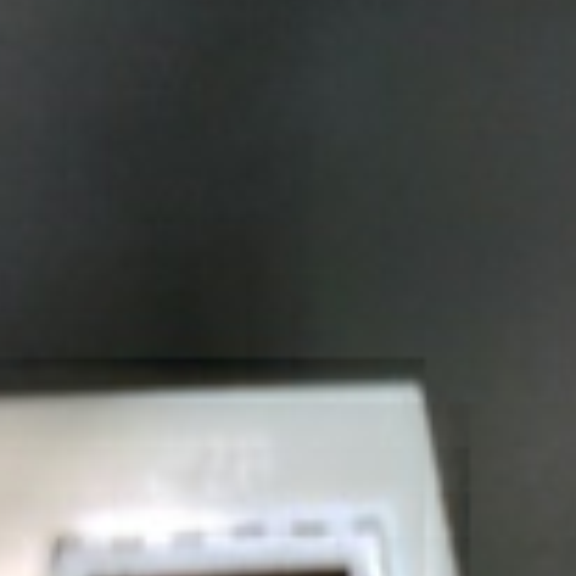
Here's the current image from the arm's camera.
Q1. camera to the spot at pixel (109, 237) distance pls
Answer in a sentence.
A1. Relative to the camera, the spot at pixel (109, 237) sits at a depth of 12.7 cm.

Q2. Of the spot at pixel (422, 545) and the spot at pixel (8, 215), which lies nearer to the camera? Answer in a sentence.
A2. Between the spot at pixel (422, 545) and the spot at pixel (8, 215), the lens is nearest to the spot at pixel (422, 545).

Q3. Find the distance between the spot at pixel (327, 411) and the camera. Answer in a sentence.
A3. The range from the camera to the spot at pixel (327, 411) is 9.5 cm.

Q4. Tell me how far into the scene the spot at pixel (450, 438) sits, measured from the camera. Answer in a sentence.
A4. The spot at pixel (450, 438) has a depth from the camera of 13.4 cm.

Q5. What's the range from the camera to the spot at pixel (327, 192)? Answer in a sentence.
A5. The picture puts the spot at pixel (327, 192) at a depth of 12.6 cm.

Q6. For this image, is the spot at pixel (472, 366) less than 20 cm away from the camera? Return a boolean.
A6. true

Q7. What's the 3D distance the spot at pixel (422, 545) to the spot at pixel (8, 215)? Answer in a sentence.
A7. A string stretched from the spot at pixel (422, 545) to the spot at pixel (8, 215) would measure 7.0 cm.

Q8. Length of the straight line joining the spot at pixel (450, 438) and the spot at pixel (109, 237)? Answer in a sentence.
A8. Taking depth into account, the spot at pixel (450, 438) and the spot at pixel (109, 237) are 5.4 cm apart.

